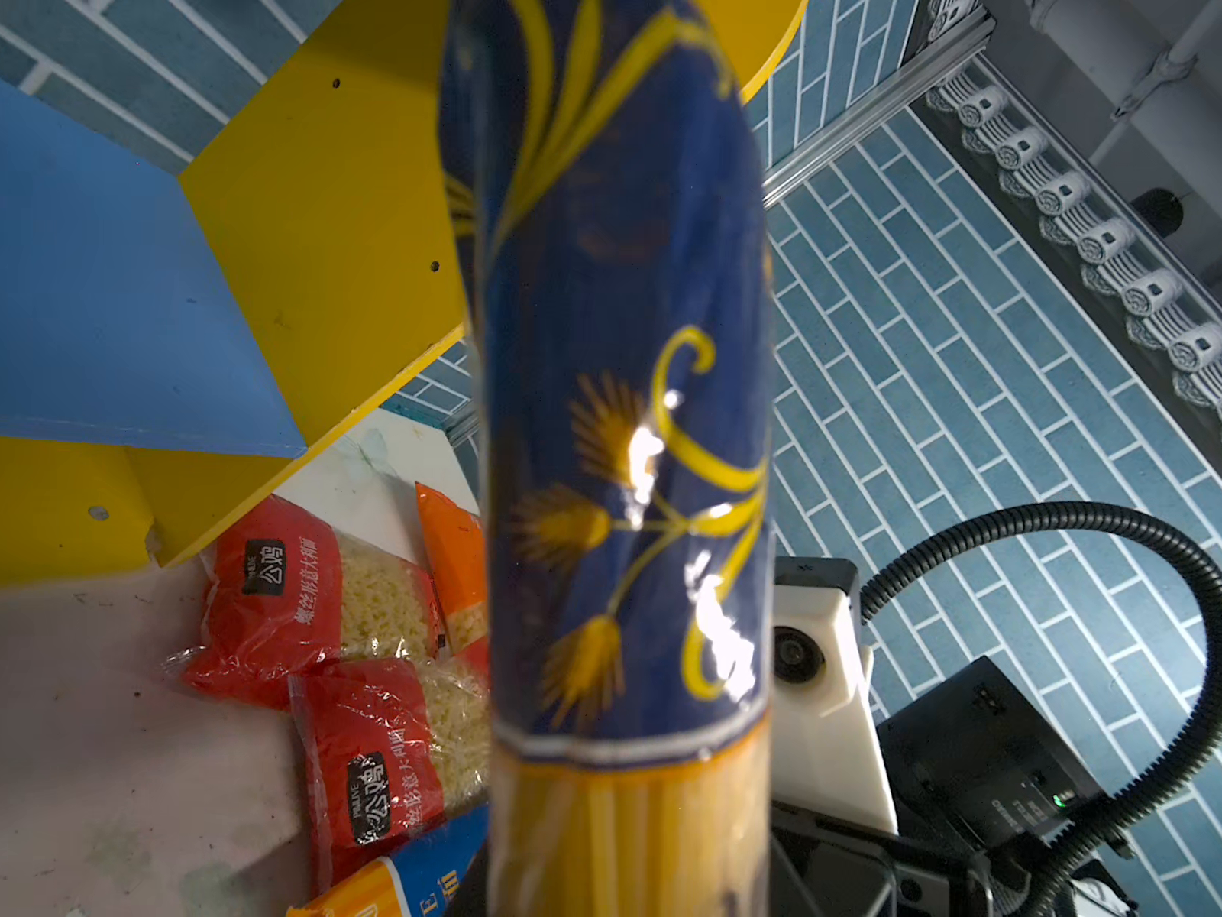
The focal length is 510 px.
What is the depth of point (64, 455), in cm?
32.3
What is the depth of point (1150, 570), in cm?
60.2
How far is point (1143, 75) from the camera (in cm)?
165.1
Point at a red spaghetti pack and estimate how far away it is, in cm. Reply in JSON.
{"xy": [310, 597], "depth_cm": 38.5}
